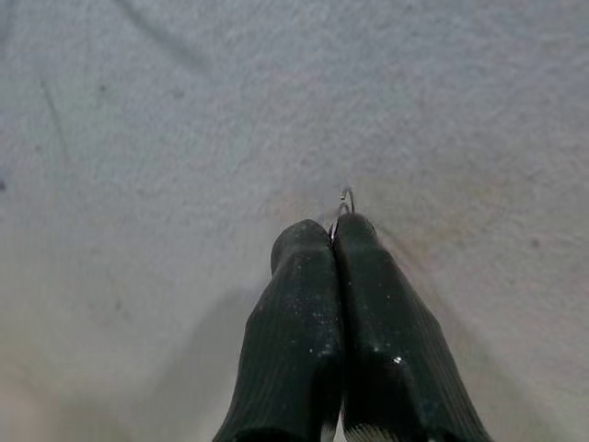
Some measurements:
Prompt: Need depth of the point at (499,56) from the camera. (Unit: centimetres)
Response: around 8.0 cm

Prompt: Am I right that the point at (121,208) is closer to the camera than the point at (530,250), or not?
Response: no

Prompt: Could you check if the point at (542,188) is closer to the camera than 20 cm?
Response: yes

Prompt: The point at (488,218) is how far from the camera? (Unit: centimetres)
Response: around 9.9 cm

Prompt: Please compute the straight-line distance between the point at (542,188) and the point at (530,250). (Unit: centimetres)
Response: around 1.9 cm

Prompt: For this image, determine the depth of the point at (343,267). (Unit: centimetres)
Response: around 8.2 cm

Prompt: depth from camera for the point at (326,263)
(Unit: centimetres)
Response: around 8.0 cm

